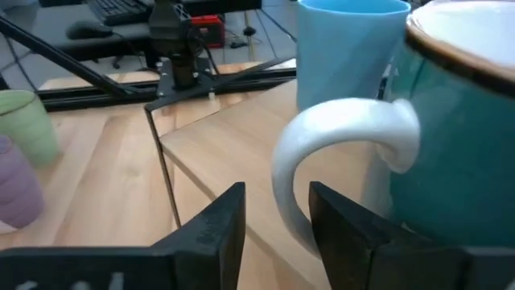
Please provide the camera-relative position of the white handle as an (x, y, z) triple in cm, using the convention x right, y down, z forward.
2.8, -0.8, 8.3
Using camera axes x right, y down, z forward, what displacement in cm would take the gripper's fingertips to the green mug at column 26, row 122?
-33.8, -5.4, 26.0
